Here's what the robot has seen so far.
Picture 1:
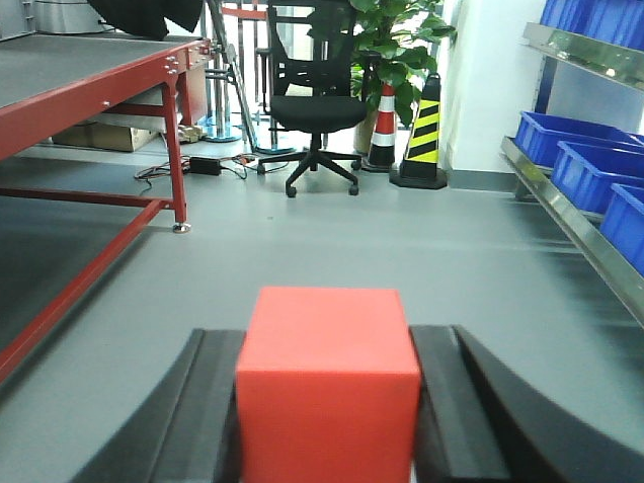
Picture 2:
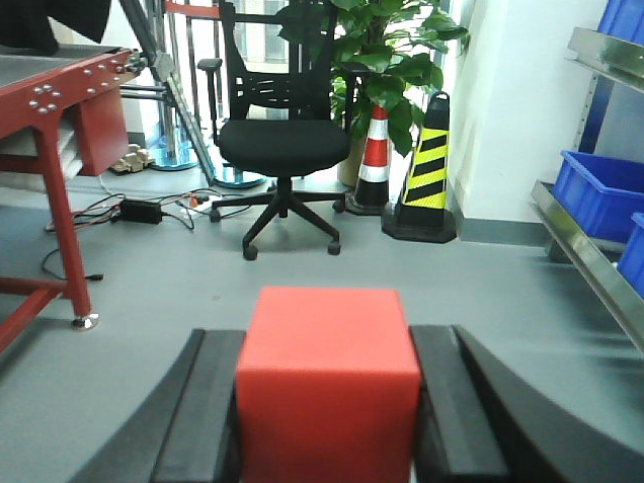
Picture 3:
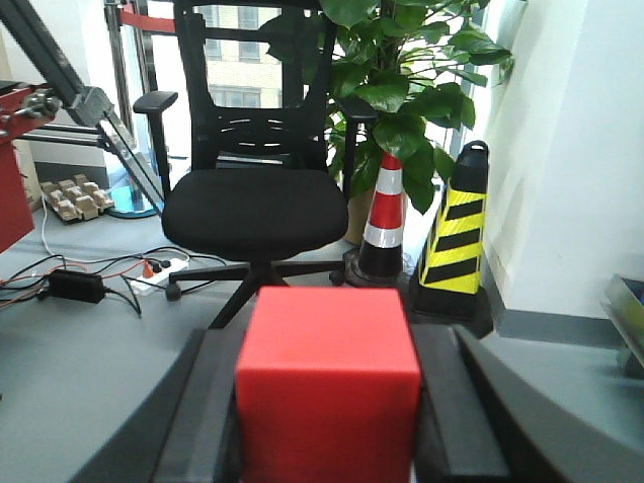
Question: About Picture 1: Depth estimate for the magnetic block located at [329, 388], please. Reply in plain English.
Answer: The depth is 0.09 m.

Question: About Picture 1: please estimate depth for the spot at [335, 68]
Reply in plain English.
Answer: Maybe 2.83 m.

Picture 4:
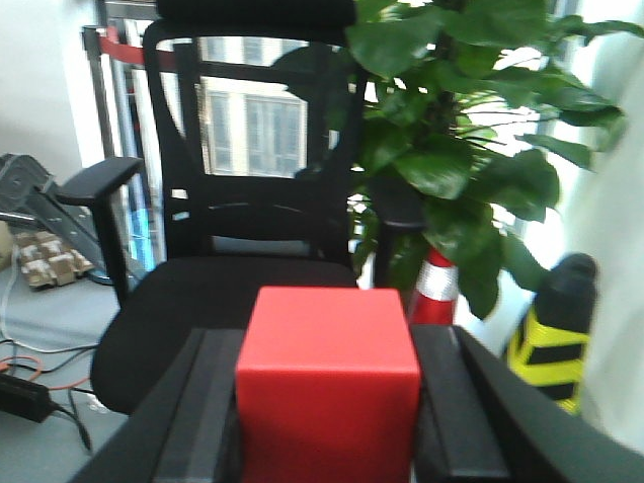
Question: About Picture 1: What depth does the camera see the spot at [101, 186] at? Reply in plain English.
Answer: Roughly 2.73 m.

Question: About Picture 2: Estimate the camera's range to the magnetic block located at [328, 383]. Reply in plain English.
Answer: It's roughly 0.08 m from the lens.

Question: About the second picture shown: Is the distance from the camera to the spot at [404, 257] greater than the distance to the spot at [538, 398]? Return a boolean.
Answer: True

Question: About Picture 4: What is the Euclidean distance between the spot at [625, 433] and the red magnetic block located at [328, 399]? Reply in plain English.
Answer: About 1.18 m apart.

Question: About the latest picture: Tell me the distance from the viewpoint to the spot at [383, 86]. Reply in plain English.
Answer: The depth is 1.09 m.

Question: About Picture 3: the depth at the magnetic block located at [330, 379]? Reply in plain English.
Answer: I'd estimate 0.08 m.

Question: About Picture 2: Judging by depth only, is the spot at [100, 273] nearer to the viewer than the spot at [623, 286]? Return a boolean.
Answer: False

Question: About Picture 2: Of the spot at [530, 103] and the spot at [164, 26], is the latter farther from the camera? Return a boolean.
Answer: True

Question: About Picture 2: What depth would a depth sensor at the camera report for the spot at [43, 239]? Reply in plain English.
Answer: Maybe 2.08 m.

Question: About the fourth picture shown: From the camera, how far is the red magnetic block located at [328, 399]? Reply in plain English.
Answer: I'd say 0.09 m.

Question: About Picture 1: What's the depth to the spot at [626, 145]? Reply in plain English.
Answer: Depth: 2.08 m.

